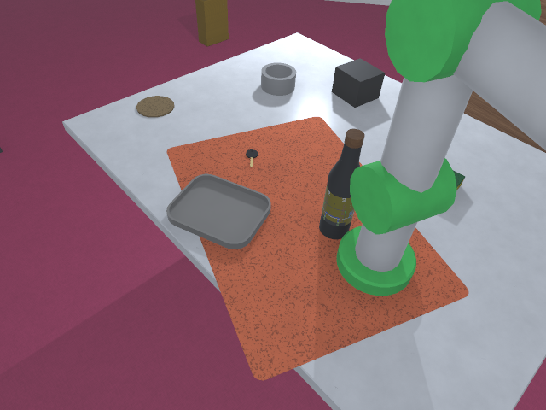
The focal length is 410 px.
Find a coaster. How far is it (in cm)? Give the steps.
Position in the image: (155, 106)
Edges: (136, 106), (173, 106)
Span in pixels = 173 - 136 = 37 px
Actual span ≈ 9.6 cm
Distance = focal length · actual span / span in pixels = 410 · 9.6 / 37 = 106.4 cm
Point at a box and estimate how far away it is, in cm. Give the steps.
Position in the image: (357, 82)
Edges: (335, 70), (379, 95)
Span in pixels = √((379 - 335)² + (95 - 70)²) = 51 px
Actual span ≈ 14.3 cm
Distance = focal length · actual span / span in pixels = 410 · 14.3 / 51 = 115.0 cm
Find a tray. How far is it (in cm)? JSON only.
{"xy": [219, 211], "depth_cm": 84.4}
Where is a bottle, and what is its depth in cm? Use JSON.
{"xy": [339, 189], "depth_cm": 71.5}
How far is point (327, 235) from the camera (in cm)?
80.8
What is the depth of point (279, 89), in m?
1.150
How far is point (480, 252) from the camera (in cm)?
80.3
